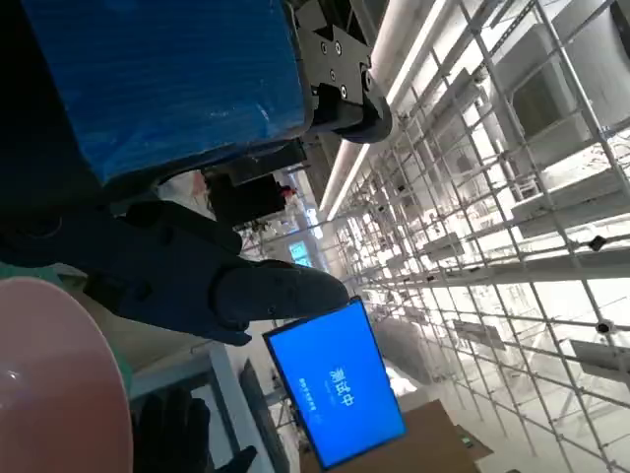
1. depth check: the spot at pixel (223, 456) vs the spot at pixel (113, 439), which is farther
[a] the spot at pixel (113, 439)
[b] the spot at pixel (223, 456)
b
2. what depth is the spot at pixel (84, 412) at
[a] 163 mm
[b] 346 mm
b
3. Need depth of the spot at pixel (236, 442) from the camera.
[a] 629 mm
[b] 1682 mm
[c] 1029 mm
c
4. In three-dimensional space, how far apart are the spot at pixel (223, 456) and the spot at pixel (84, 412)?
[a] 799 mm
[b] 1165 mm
a
